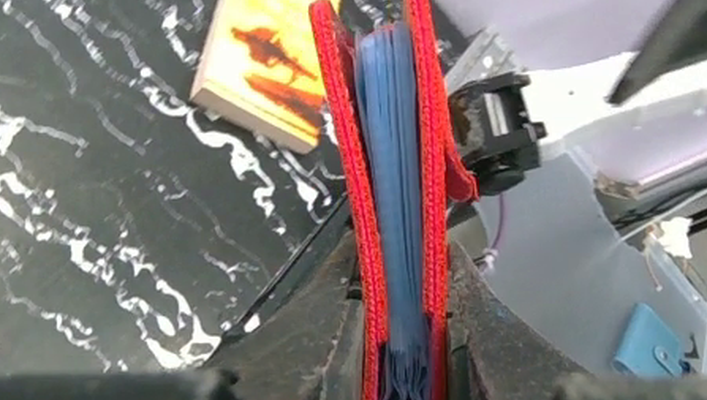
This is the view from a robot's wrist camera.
Of the two, point (280,27) and point (530,57), which one is farther back?
Answer: Point (530,57).
How far is point (253,201) from me, looking through this camera?
Answer: Approx. 537 mm.
Is point (663,177) more remote from the camera than point (179,253)?
Answer: Yes.
I'd like to know the distance between point (179,253) and point (13,97).
Answer: Approx. 146 mm.
Give the depth of point (132,179) relative to the camera.
Answer: Approx. 483 mm.
Give the 3D distance separating point (280,27) and point (530,57).
Answer: Approx. 377 mm.
Now find how far point (132,179) is from point (663,177).
Answer: Approx. 638 mm.
